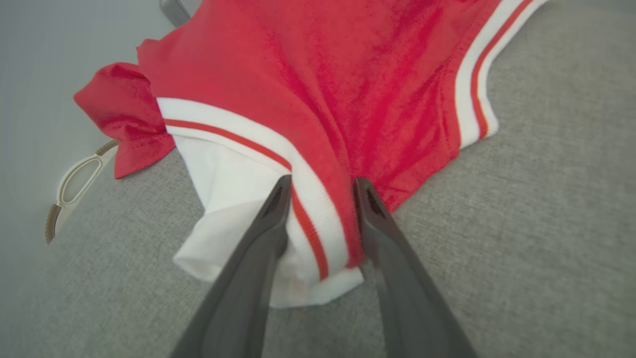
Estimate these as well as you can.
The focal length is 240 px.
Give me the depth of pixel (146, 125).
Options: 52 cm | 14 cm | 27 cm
14 cm
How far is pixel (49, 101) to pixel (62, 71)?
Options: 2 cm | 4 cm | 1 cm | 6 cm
6 cm
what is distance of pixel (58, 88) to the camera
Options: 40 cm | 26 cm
40 cm
